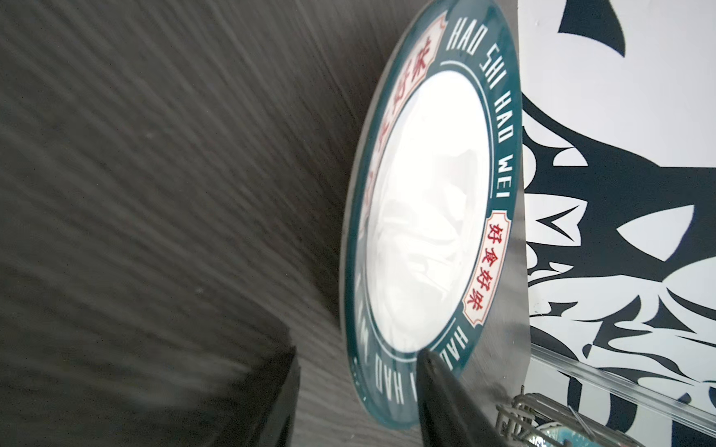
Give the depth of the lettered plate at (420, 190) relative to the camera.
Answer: 5 inches
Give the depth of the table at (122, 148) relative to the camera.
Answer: 2 inches
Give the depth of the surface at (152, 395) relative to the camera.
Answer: 3 inches
